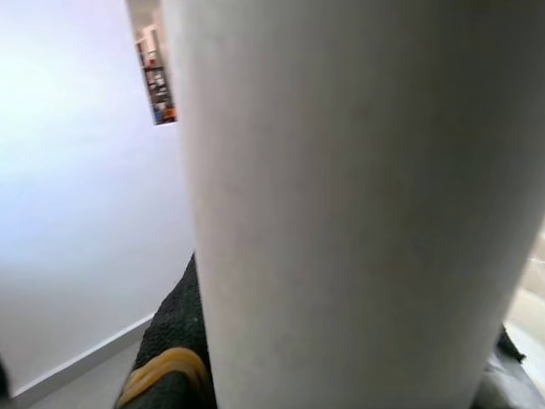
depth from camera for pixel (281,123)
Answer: 0.049 m
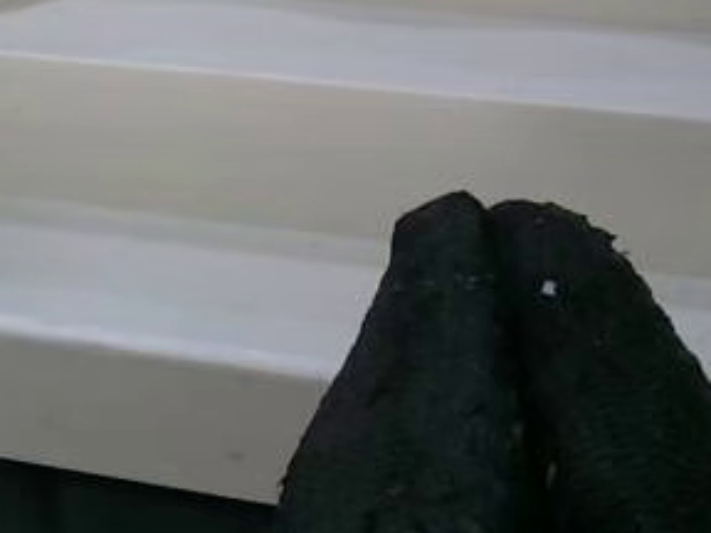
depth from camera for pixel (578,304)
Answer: 0.072 m
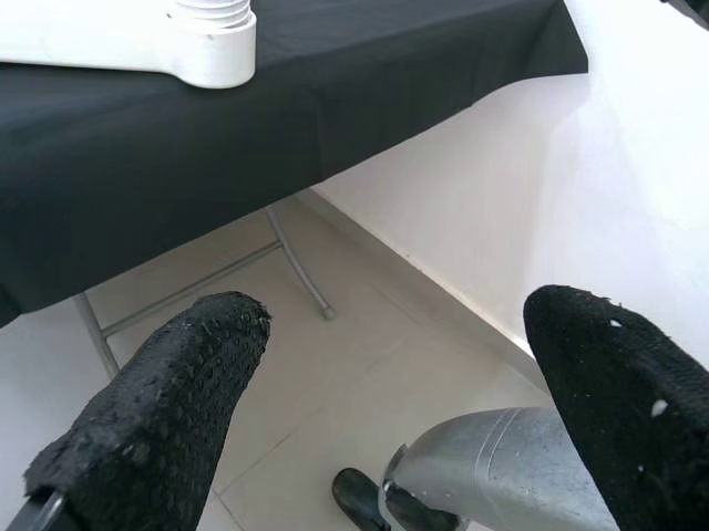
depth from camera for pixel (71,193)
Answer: 0.265 m
